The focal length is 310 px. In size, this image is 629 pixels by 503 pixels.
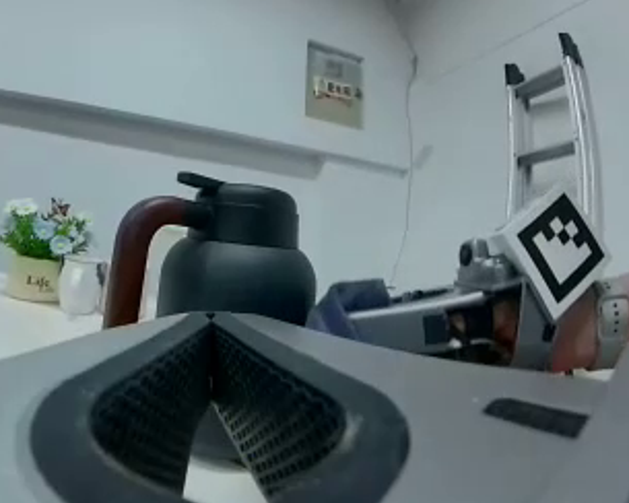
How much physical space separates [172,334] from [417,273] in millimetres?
2276

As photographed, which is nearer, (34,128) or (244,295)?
(244,295)

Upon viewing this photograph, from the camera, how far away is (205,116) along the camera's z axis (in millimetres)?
1545

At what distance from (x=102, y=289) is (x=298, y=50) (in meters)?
1.969

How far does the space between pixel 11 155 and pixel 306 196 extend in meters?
1.833

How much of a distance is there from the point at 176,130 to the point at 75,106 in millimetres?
607

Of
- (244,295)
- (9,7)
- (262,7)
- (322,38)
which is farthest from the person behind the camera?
(322,38)

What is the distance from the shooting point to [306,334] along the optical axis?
11.0 cm

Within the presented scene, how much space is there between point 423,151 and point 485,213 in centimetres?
66.8

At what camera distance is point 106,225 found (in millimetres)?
1441

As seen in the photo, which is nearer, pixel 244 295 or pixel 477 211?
pixel 244 295

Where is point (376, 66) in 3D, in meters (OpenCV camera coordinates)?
(0.548, -1.350, 2.173)

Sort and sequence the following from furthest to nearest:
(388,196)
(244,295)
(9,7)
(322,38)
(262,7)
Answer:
(388,196) > (322,38) > (262,7) > (9,7) > (244,295)

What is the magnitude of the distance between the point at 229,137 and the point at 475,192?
1.509m

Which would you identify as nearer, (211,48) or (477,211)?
(211,48)

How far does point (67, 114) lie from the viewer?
121.8cm

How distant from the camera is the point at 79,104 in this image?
3.860ft

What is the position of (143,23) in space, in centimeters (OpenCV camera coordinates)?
(-92.0, -129.3, 126.6)

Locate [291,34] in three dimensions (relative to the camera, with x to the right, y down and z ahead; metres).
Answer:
(-0.069, -1.435, 1.778)

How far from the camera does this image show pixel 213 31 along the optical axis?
1.497m

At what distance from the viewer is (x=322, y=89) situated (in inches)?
76.11

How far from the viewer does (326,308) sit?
246mm

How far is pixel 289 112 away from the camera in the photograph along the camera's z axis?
182.3 cm
